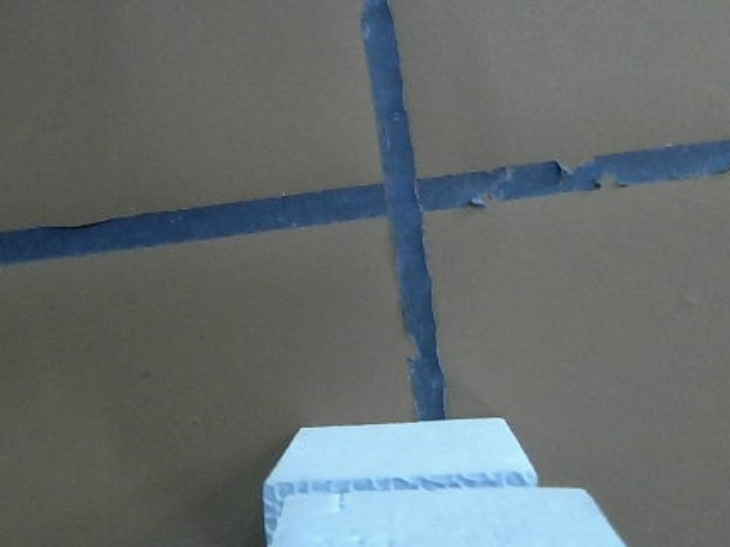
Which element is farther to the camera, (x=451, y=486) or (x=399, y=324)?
(x=399, y=324)

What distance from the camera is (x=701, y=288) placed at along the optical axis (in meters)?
0.23

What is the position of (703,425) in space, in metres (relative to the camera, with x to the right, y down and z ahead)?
(0.100, 0.045, 0.233)

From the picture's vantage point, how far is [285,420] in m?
0.24

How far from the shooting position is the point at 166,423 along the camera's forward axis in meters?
0.24

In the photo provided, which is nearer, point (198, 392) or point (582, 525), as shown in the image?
point (582, 525)

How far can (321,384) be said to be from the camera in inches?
9.28

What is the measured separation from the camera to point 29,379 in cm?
23.8

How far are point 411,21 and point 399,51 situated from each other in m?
0.01

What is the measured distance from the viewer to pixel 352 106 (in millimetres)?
236

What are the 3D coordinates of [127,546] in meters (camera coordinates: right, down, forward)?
(-0.069, 0.079, 0.237)

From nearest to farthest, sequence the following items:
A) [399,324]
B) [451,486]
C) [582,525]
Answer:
[582,525] < [451,486] < [399,324]

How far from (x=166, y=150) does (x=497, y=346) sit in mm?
114

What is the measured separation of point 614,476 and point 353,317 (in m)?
0.09

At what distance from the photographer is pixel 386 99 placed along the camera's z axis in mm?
235

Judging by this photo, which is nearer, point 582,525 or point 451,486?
point 582,525

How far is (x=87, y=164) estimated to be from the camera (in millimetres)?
238

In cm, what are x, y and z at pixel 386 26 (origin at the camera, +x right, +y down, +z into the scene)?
(0.6, -7.4, 23.6)

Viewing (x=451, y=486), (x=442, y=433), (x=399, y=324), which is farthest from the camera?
(x=399, y=324)

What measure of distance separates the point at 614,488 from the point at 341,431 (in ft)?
0.27

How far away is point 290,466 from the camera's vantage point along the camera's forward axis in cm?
19.5

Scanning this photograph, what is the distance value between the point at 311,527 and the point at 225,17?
155mm

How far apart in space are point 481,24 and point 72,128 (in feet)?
0.41
